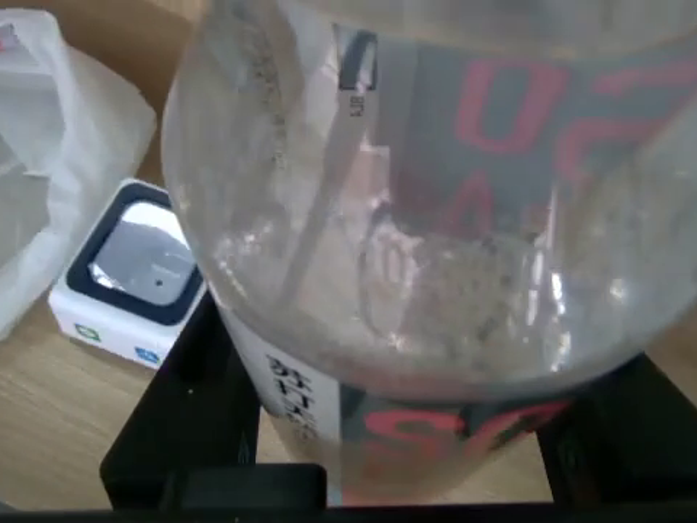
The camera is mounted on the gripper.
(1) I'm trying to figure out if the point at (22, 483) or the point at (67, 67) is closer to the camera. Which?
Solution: point at (22, 483)
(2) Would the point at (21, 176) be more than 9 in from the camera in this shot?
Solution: yes
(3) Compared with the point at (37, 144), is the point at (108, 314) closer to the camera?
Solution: yes
